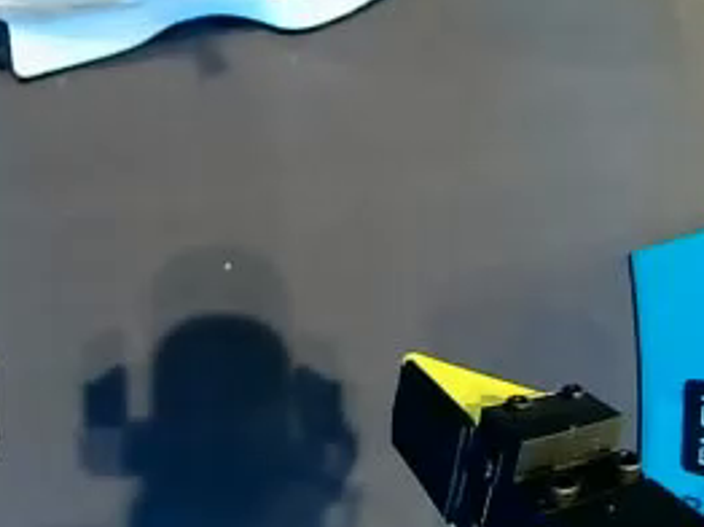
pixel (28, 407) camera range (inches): 10
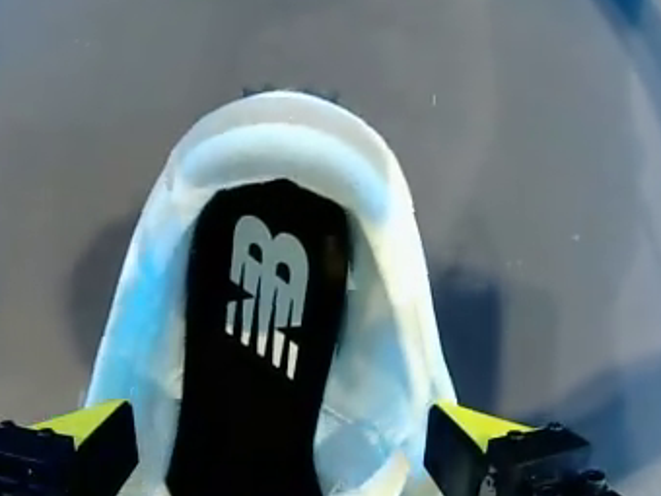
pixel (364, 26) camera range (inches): 8
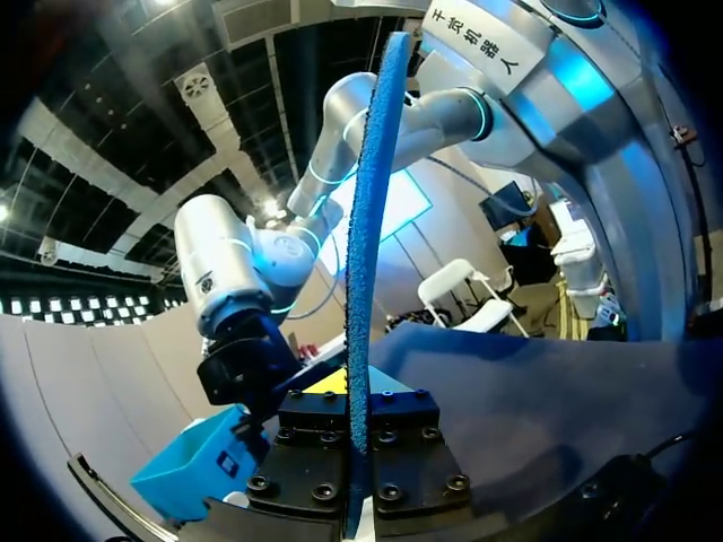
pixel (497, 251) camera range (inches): 91
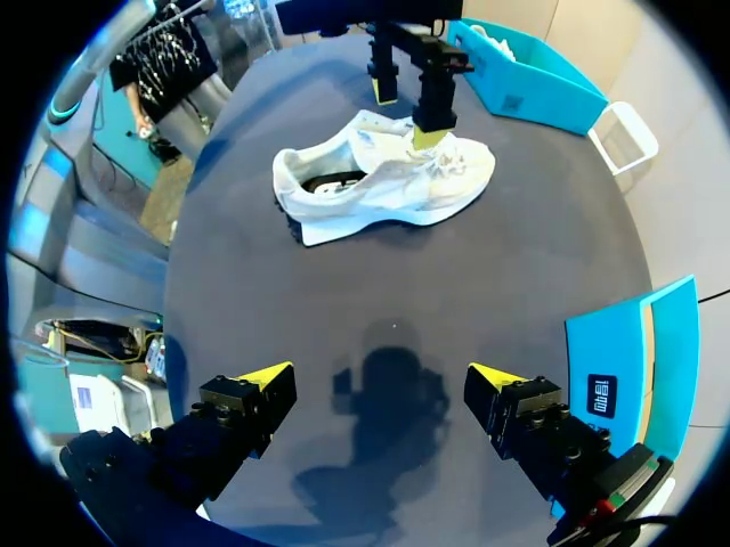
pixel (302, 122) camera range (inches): 15
